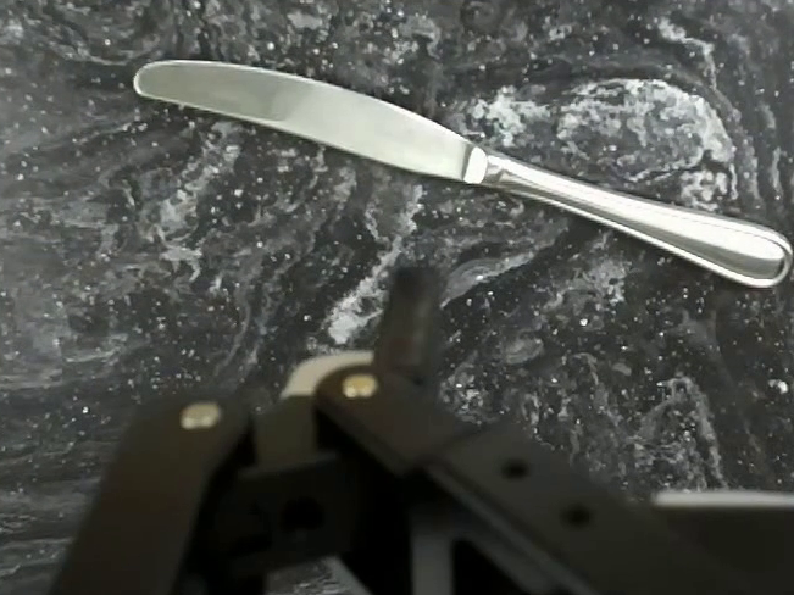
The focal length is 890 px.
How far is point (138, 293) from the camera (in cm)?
32.4
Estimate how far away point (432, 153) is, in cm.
30.2
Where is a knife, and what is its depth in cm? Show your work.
Position in the image: (281, 101)
Endpoints: (150, 63), (790, 263)
Apparent size = sqrt((790 - 150)**2 + (263 - 63)**2) = 671 px
Real size ~ 22.6 cm
Depth = focal length * real size / apparent size = 890 * 22.6 / 671 = 30.0 cm
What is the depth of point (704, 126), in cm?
30.4
